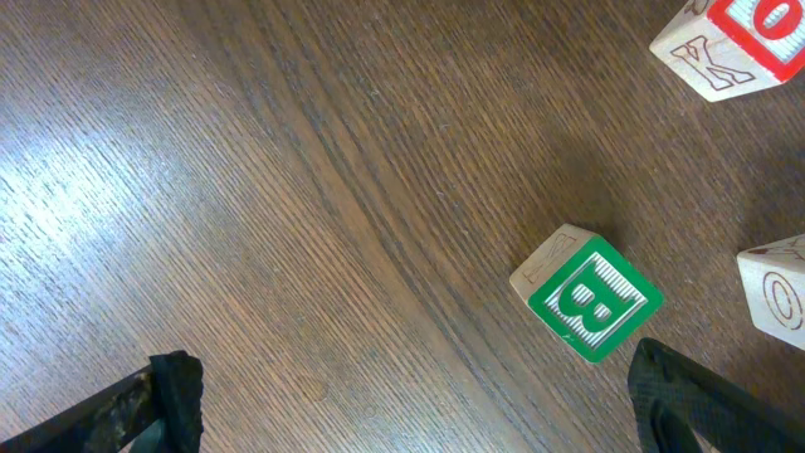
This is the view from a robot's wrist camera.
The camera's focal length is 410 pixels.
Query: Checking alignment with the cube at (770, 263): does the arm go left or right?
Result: right
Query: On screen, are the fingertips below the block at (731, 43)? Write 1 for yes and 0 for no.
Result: 1
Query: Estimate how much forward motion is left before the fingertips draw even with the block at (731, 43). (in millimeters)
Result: approx. 52 millimeters
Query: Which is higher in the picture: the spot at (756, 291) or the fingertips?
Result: the spot at (756, 291)
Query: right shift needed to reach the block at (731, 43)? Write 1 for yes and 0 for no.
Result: 1
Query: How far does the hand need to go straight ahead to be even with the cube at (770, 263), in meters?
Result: approx. 0.042 meters
